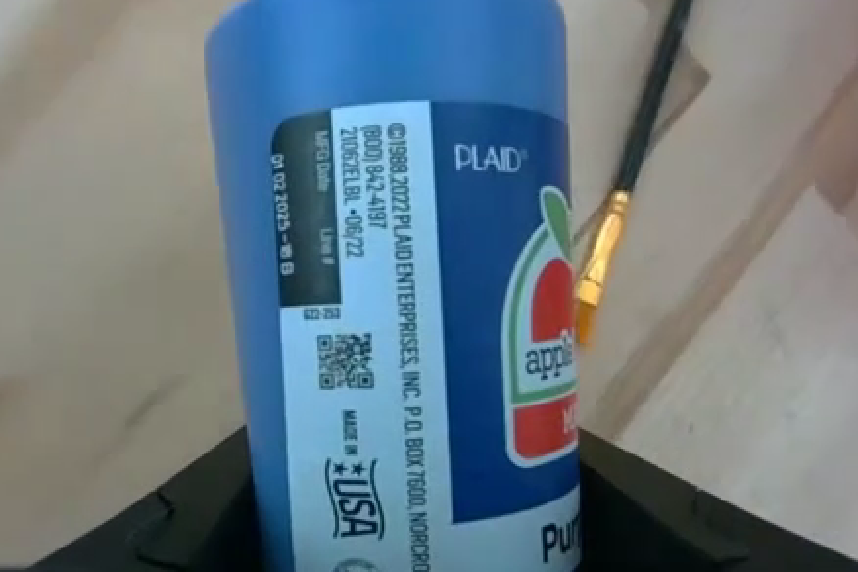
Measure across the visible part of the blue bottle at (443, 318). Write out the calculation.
Physical span: about 3.8 cm
Edge pixels: (236, 325), (570, 315)
Apparent span = sqrt((570 - 236)^2 + (325 - 315)^2) = 334 px
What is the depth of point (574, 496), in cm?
7.6
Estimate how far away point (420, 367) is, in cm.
6.5
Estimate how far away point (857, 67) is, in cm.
18.6
